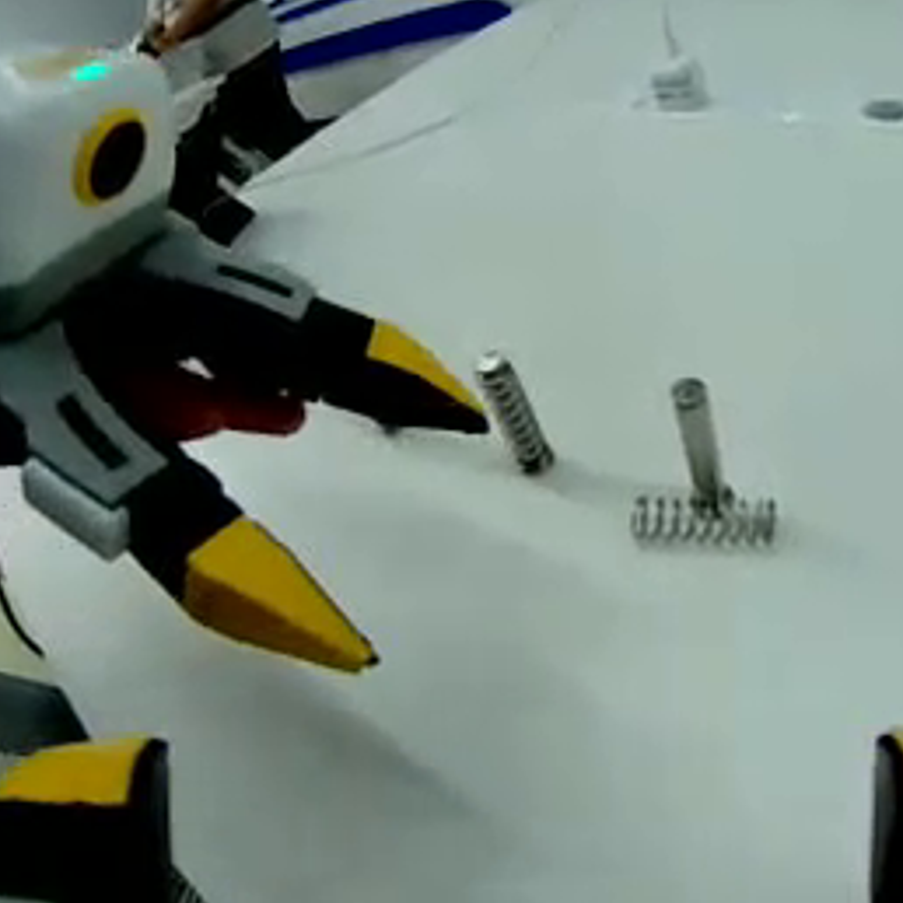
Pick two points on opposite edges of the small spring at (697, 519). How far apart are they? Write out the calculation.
Actual span ≈ 5.4 cm
Opposite edges: (631, 519), (775, 519)
Apparent span = 775 − 631 = 144 px
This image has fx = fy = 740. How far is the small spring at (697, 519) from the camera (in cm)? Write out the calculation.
Depth = focal length × actual span ÷ apparent span = 740 × 5.4 ÷ 144 = 27.8 cm
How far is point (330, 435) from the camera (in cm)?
38.2
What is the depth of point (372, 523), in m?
0.32
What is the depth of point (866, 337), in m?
0.31
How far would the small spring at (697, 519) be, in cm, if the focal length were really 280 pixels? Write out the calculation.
Depth = focal length × actual span ÷ apparent span = 280 × 5.4 ÷ 144 = 10.5 cm
